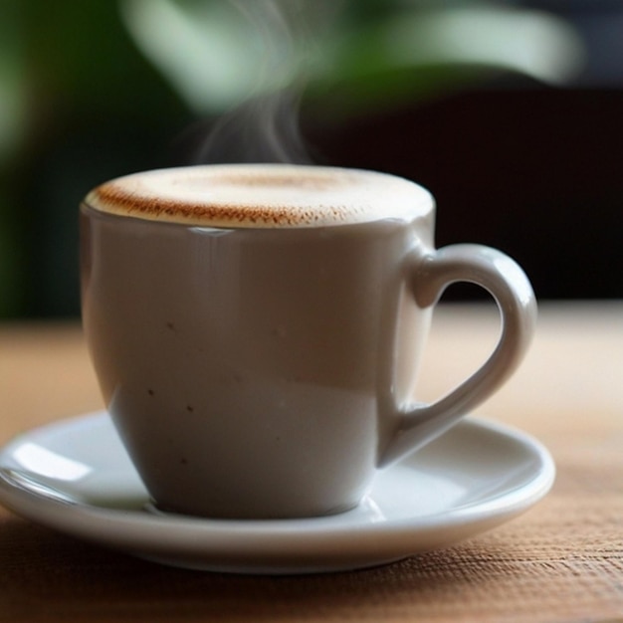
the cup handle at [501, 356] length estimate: 5.8 centimeters
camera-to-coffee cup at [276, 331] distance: 39.9 centimeters
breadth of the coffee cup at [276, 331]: 8.3 centimeters
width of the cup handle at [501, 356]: 2.9 centimeters
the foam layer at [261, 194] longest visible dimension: 8.3 centimeters
